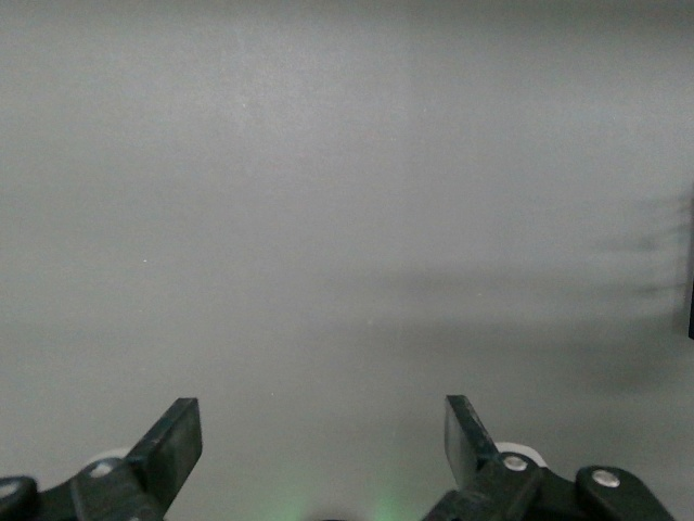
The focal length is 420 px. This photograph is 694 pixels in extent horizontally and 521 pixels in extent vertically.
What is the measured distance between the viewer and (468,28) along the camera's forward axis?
1.663ft

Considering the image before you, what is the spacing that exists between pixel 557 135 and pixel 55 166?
65.8 cm

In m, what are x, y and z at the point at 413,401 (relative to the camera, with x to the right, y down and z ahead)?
(0.094, 0.202, 0.624)

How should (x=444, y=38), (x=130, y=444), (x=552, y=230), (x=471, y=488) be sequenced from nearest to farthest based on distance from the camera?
(x=471, y=488)
(x=444, y=38)
(x=552, y=230)
(x=130, y=444)

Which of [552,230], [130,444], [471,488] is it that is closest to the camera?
[471,488]

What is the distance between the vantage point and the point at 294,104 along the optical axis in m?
0.531

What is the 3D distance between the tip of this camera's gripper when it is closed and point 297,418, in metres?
0.505

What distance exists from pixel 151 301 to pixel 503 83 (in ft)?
1.819

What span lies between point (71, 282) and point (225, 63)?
373 millimetres

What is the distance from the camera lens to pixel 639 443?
0.632 m

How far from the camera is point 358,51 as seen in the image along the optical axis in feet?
1.689

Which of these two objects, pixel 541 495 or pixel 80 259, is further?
pixel 80 259

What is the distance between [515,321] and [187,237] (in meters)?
0.472

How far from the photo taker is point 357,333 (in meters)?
0.601

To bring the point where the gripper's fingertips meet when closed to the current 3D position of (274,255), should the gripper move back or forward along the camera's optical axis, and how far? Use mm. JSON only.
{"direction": "forward", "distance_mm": 412}

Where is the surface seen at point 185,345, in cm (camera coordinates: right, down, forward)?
(-23.9, 11.7, 61.0)

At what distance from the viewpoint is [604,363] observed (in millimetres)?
604

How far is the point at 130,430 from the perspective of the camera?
0.644 meters

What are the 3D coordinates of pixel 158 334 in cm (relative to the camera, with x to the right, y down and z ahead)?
(-27.8, 10.1, 60.7)

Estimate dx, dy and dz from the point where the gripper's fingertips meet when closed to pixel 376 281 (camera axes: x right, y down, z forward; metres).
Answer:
(0.047, -0.039, 0.418)

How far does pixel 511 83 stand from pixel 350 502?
654 mm

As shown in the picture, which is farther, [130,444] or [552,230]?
[130,444]

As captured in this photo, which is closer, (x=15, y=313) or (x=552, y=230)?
(x=552, y=230)

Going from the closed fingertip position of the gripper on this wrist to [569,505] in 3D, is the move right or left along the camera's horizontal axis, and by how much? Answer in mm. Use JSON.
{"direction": "right", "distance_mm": 62}

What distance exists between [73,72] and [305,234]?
356mm

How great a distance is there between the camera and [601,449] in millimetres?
636

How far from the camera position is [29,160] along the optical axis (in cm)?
55.2
